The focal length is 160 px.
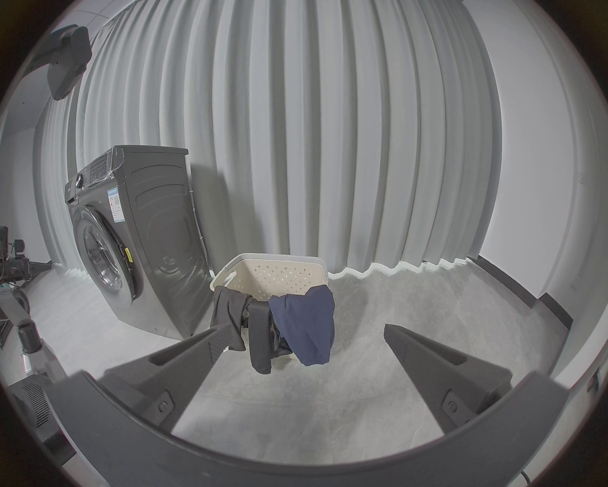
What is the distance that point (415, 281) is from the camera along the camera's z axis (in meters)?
0.996

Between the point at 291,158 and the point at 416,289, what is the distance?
3.598 ft

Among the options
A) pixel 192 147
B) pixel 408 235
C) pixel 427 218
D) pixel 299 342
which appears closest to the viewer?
pixel 299 342

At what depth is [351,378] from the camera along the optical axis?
1.627ft

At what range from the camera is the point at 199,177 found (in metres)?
0.799

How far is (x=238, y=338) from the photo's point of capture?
0.456m

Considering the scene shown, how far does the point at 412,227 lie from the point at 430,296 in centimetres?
48.0

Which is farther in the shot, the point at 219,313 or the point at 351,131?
the point at 351,131

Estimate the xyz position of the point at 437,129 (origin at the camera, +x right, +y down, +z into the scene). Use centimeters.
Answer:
(81.4, -69.6, 70.9)

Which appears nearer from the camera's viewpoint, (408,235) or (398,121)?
(398,121)

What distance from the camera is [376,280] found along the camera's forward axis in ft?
3.438

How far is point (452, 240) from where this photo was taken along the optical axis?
1.047 m

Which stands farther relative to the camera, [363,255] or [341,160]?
[363,255]

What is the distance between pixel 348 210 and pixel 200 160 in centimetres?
89.8

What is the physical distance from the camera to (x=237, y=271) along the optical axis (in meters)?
0.652

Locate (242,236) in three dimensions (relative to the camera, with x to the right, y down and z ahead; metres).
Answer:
(-0.378, -0.042, 0.968)

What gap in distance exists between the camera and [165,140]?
68.4 cm

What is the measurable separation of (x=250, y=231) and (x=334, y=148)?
0.684 meters

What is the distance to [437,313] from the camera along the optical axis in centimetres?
71.9

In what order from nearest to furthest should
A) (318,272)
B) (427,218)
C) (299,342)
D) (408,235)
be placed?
(299,342)
(318,272)
(427,218)
(408,235)

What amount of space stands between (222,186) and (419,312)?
1313 millimetres

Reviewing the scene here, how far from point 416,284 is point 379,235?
422mm

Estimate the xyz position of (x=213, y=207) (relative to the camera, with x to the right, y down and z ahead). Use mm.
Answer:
(-547, -220, 909)
